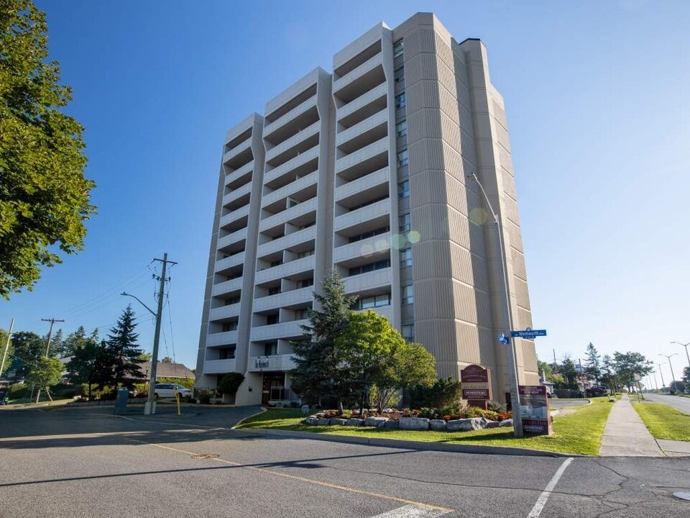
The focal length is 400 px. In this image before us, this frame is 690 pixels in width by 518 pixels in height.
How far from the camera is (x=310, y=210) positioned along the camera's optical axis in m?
39.4

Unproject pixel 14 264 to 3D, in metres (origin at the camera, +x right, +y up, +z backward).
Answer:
(-9.69, -0.15, -11.67)

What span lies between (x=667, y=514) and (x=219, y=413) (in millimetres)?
28001

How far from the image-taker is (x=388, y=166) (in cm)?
3350

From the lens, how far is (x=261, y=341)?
1611 inches

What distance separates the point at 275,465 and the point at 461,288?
22188 millimetres

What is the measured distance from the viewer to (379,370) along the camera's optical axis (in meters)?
20.7

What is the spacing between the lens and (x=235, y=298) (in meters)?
49.5

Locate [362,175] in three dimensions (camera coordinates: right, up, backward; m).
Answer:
(1.72, 8.06, -38.30)

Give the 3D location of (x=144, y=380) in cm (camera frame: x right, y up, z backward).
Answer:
(-2587, -1574, -5140)

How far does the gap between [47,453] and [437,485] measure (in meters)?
11.6

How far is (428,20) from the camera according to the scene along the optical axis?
35.7 metres

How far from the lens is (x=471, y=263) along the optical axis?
3164cm

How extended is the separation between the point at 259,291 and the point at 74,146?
100 feet

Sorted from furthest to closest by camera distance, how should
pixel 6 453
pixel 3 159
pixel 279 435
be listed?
pixel 279 435, pixel 6 453, pixel 3 159

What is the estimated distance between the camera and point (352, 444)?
45.6ft

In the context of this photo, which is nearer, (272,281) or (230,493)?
(230,493)

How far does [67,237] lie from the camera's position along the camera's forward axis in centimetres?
1242

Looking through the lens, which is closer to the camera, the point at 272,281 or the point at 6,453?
the point at 6,453

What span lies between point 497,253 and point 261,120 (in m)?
43.4

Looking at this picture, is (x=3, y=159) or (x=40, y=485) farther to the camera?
(x=3, y=159)

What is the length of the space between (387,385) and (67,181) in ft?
53.6

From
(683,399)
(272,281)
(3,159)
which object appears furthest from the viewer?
(683,399)
